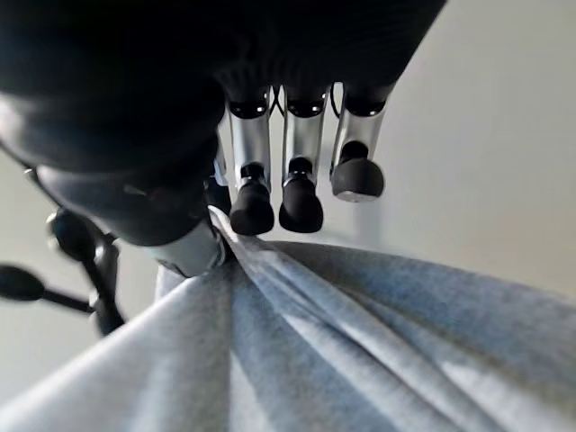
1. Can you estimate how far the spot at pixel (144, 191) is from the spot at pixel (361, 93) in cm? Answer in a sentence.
The spot at pixel (361, 93) and the spot at pixel (144, 191) are 8.5 centimetres apart.
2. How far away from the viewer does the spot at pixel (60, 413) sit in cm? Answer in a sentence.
From where the picture was taken, the spot at pixel (60, 413) is about 7.9 centimetres away.
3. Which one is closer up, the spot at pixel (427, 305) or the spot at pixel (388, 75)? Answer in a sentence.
In the comparison between the spot at pixel (427, 305) and the spot at pixel (388, 75), the closer to the camera is the spot at pixel (388, 75).
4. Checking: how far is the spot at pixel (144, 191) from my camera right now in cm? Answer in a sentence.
The spot at pixel (144, 191) is at a depth of 6.8 centimetres.
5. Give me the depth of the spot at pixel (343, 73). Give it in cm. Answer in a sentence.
The distance from the camera to the spot at pixel (343, 73) is 7.0 centimetres.
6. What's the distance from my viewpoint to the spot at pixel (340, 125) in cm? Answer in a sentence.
From where the picture was taken, the spot at pixel (340, 125) is about 12.3 centimetres away.
